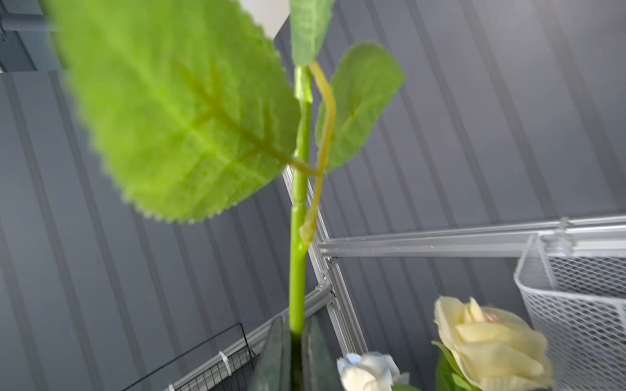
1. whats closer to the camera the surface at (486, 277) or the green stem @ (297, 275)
The green stem @ (297, 275)
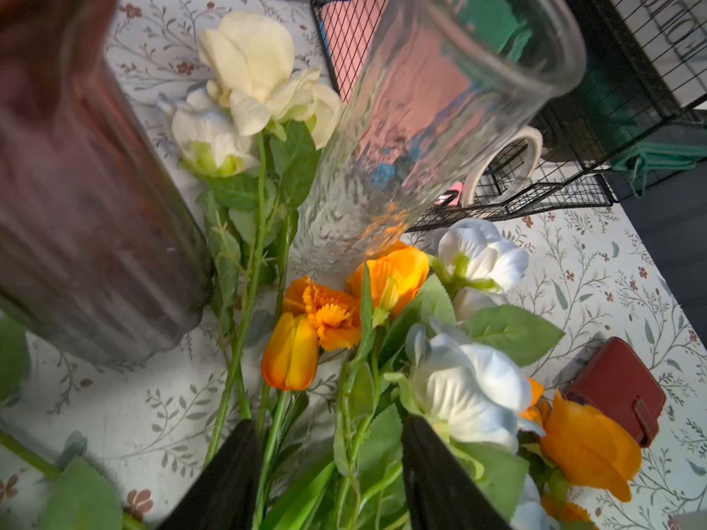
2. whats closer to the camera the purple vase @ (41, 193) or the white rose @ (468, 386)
The purple vase
